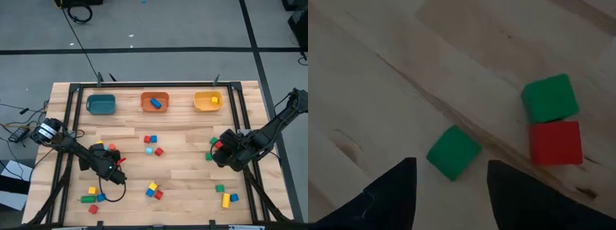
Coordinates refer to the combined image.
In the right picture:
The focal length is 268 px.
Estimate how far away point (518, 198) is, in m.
0.077
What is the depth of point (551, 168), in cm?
21.3
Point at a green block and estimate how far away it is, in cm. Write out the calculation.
Location: (453, 152)
Edge pixels: (438, 170), (468, 135)
Size in pixels = sqrt((468 - 438)^2 + (170 - 135)^2) = 46 px
Real size: about 3.7 cm
Distance from the camera = focal length * real size / size in pixels = 268 * 3.7 / 46 = 21.6 cm
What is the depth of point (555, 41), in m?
0.222
